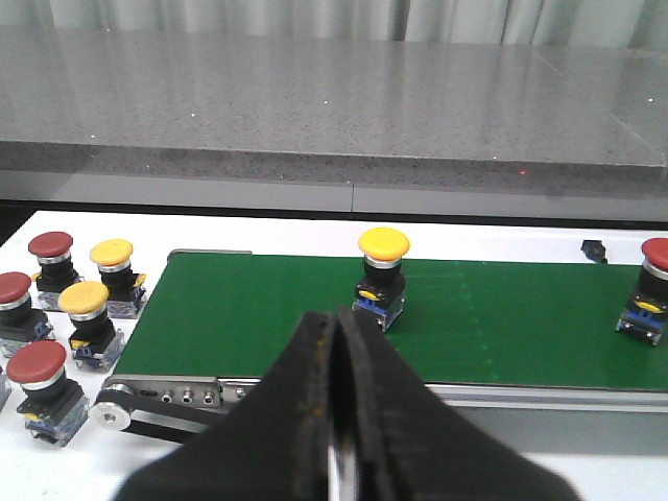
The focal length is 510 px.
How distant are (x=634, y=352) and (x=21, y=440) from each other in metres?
0.468

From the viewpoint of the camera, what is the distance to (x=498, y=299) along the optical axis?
1.434 feet

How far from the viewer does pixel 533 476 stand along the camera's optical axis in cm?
6.0

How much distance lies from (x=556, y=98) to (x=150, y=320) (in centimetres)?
69.7

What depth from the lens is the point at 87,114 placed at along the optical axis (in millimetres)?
710

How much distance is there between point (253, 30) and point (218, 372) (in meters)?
0.978

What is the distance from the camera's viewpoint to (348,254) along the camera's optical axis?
607 mm

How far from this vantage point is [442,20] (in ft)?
3.764

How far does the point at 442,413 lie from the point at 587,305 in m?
0.408

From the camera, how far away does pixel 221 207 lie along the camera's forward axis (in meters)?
0.678

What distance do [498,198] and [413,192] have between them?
0.107 m

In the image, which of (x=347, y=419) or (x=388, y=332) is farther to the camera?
(x=388, y=332)

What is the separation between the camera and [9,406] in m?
0.418

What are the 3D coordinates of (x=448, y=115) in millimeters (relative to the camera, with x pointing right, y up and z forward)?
(164, 162, 741)

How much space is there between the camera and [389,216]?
675mm

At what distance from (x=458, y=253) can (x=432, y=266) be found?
5.94 inches

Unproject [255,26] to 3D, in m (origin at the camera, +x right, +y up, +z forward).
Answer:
(-0.180, 0.454, 1.164)

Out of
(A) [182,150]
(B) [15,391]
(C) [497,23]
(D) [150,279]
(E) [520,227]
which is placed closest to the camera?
(B) [15,391]

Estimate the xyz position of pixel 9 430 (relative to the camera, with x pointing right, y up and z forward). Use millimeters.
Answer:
(-252, -158, 399)

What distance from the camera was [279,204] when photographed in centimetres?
67.0

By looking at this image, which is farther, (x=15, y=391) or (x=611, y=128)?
(x=611, y=128)

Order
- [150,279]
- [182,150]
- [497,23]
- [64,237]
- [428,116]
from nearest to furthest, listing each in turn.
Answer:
[64,237], [150,279], [182,150], [428,116], [497,23]

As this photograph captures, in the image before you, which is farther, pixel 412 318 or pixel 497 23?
pixel 497 23
